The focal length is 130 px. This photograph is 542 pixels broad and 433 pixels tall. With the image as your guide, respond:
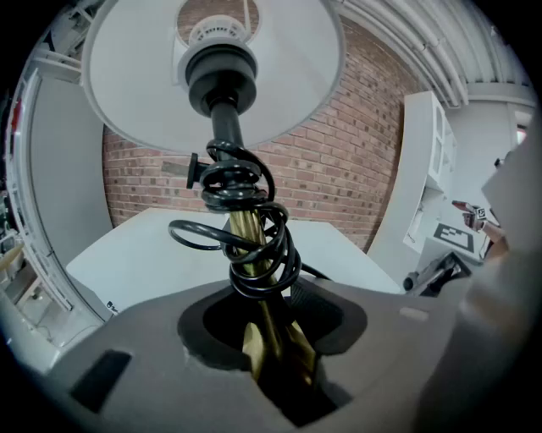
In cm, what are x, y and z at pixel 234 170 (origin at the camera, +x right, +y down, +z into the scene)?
(-2.3, -2.8, 7.6)

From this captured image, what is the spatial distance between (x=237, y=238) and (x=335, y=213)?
0.92 meters

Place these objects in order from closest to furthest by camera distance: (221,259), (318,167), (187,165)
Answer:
(221,259) → (187,165) → (318,167)

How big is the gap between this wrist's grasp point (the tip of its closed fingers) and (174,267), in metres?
0.39

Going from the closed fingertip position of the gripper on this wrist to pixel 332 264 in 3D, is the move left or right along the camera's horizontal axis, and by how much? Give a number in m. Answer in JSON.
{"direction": "right", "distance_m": 0.234}

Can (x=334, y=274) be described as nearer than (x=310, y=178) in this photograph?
Yes

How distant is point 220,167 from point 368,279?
585 mm

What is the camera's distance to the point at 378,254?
89.3 centimetres

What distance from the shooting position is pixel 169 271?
0.30 meters

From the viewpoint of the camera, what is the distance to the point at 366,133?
2.211 ft

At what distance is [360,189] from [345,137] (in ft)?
1.26

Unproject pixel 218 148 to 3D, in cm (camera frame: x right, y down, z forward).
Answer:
(-3.5, -4.4, 7.6)

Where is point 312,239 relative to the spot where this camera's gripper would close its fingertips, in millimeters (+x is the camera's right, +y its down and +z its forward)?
(202, 72, 510)

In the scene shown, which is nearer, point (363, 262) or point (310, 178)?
point (363, 262)

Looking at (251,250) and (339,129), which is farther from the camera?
(339,129)

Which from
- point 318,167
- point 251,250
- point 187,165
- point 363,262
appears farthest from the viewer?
point 318,167

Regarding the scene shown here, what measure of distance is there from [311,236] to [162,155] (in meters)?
0.95

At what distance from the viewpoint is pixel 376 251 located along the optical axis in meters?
0.91

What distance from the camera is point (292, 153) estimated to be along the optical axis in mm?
674

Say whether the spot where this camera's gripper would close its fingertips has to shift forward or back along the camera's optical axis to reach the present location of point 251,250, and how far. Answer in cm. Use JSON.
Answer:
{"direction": "back", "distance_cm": 2.9}

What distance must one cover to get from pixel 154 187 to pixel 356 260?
3.833ft

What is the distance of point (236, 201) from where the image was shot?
0.08 m

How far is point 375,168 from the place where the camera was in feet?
2.56

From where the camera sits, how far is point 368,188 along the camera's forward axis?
2.723ft

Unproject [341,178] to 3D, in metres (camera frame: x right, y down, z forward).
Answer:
(0.469, -0.246, 0.769)

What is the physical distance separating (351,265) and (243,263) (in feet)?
1.81

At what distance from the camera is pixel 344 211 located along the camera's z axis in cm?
86.6
